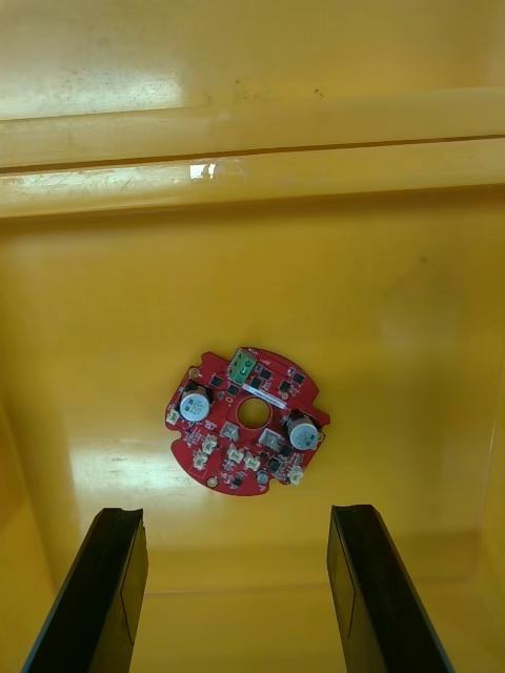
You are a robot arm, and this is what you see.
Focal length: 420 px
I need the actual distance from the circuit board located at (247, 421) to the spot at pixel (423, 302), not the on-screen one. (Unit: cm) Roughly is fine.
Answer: 12 centimeters
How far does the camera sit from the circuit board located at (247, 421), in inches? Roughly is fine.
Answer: 10 inches
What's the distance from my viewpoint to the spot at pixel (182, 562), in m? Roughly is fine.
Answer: 0.29 meters
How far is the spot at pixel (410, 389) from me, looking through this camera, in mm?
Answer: 243 millimeters
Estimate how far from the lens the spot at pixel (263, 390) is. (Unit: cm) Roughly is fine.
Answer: 24 centimeters
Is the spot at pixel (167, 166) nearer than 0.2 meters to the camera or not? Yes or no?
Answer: Yes
